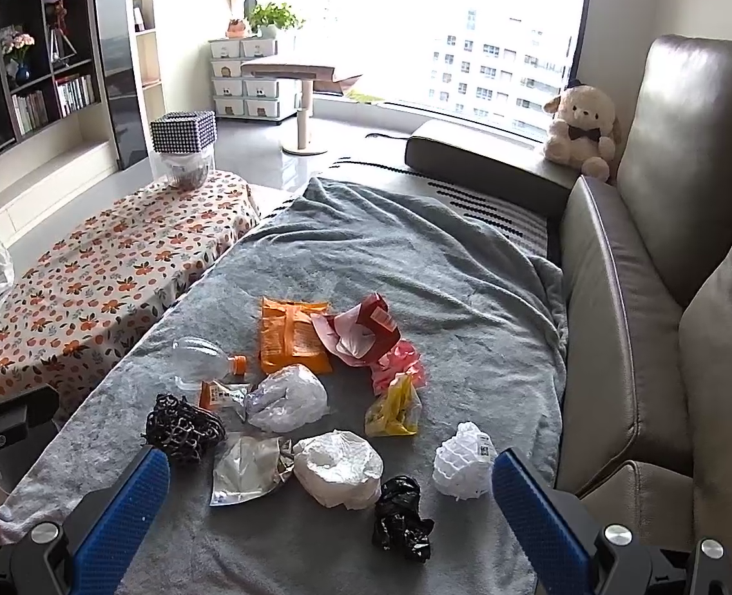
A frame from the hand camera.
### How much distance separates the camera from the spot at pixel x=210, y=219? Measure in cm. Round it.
106 cm

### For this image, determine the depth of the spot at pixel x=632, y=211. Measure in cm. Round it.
79 cm

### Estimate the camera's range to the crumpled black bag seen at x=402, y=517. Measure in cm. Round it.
42 cm

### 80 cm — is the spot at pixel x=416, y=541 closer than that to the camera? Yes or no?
Yes

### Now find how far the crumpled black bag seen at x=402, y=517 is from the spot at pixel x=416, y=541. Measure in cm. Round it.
4 cm

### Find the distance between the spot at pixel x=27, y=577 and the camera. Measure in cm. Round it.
4 cm

